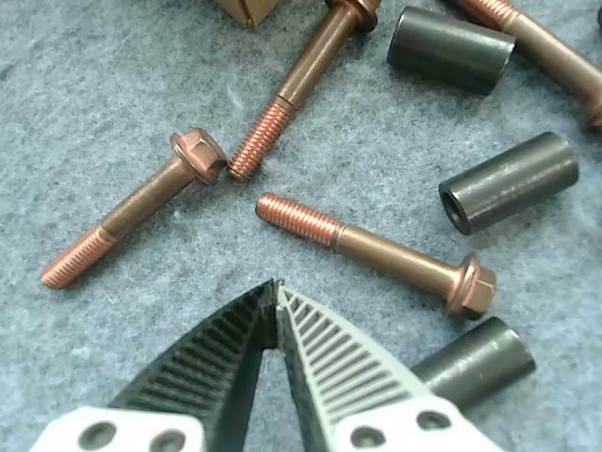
**Let me know the depth of the spot at pixel [483, 115].
A) 0.278 m B) 0.138 m**
B)

**Let me know the depth of the spot at pixel [239, 27].
A) 0.697 m B) 0.153 m C) 0.072 m D) 0.327 m**
B)

**Let me know the depth of the spot at pixel [595, 131].
A) 0.384 m B) 0.133 m C) 0.226 m D) 0.653 m**
B)

